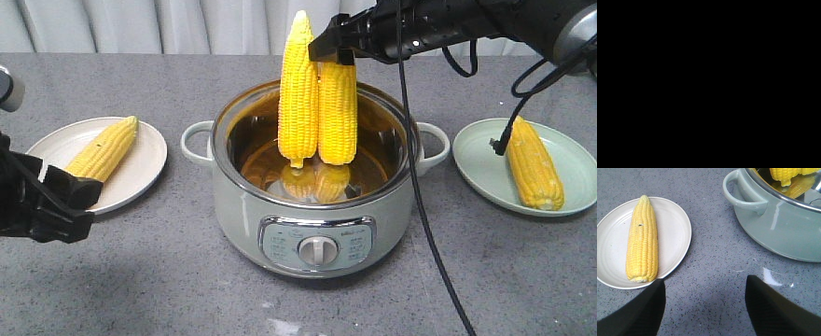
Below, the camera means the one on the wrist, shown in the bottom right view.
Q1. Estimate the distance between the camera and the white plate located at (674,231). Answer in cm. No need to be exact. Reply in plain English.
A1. Estimated at 34 cm.

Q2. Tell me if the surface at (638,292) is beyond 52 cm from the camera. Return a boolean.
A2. false

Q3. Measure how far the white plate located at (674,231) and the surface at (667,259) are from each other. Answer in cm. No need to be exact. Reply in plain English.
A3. It's about 6 cm.

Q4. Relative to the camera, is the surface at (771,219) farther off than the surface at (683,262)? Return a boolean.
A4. false

